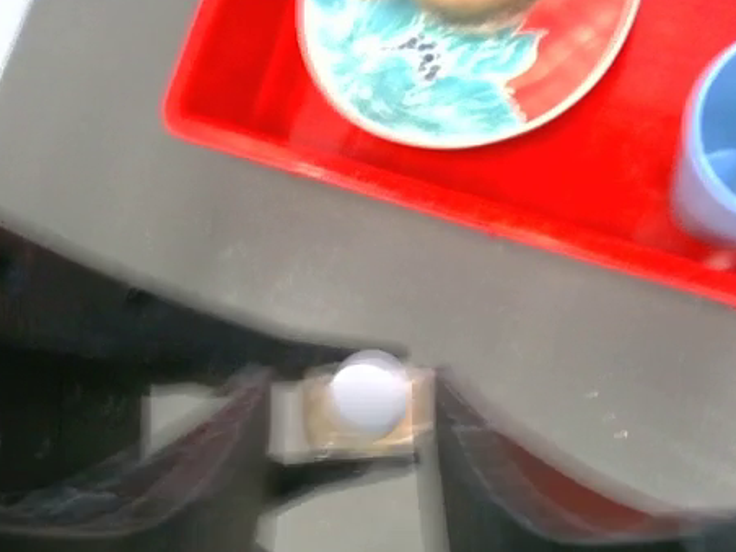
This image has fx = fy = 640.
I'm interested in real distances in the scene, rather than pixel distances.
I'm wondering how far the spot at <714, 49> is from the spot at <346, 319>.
approximately 11.3 in
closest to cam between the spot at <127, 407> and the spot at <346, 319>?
the spot at <127, 407>
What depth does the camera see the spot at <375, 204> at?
approximately 17.5 in
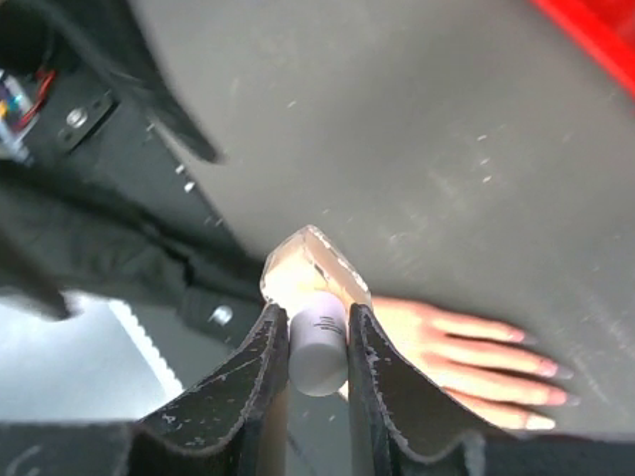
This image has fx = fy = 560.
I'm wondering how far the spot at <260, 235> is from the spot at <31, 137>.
approximately 9.4 in
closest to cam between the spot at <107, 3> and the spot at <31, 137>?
the spot at <107, 3>
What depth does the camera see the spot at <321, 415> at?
approximately 3.8 in
